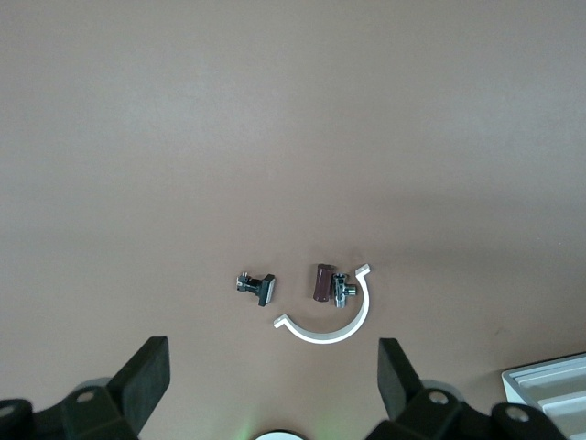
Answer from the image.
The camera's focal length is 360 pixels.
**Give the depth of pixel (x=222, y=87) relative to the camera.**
about 577 millimeters

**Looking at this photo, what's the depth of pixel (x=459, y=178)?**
about 585 millimeters

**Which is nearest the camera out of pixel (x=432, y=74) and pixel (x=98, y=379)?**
pixel (x=432, y=74)

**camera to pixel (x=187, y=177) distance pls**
about 612 millimeters

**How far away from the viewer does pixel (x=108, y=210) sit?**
about 632 millimeters

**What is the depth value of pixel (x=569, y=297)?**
about 616 millimeters

